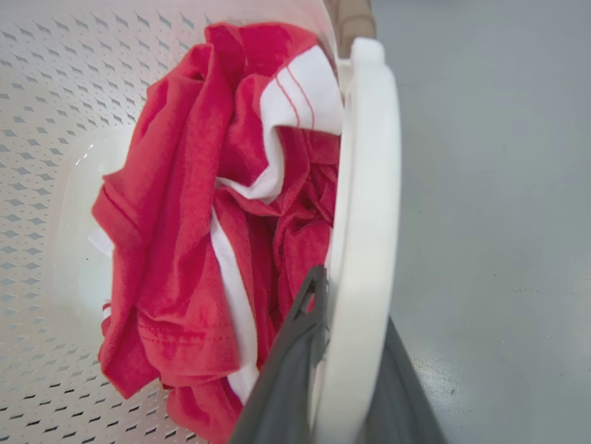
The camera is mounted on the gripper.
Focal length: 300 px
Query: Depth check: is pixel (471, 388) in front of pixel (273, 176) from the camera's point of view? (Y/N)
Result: N
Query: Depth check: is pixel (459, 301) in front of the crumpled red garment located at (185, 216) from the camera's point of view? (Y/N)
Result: N
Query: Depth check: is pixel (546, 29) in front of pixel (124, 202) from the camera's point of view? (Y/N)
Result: N
